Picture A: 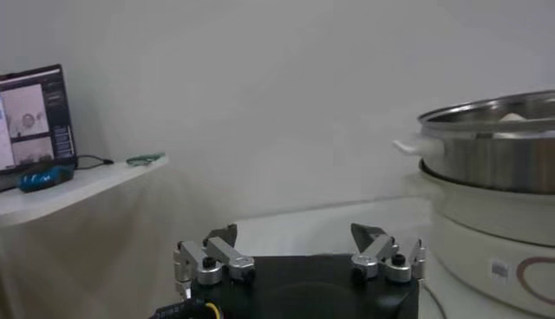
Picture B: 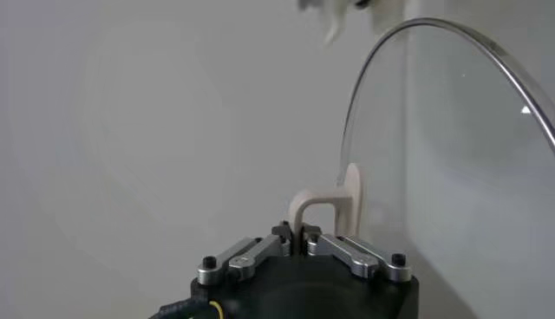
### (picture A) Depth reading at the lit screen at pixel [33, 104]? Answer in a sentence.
The estimated depth of the lit screen at pixel [33, 104] from the camera is 683mm.

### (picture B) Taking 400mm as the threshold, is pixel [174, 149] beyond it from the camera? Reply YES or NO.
YES

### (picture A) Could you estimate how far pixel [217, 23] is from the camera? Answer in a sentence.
Relative to the camera, pixel [217, 23] sits at a depth of 674mm.

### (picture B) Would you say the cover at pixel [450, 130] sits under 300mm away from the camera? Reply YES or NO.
NO

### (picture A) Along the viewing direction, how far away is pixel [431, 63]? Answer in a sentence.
The image puts pixel [431, 63] at a depth of 636mm.

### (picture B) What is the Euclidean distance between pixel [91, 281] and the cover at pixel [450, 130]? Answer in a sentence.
The Euclidean distance from pixel [91, 281] to the cover at pixel [450, 130] measures 865mm.

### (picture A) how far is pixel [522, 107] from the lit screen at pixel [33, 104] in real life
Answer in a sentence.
The 3D distance between the lit screen at pixel [33, 104] and pixel [522, 107] comes to 1024mm.

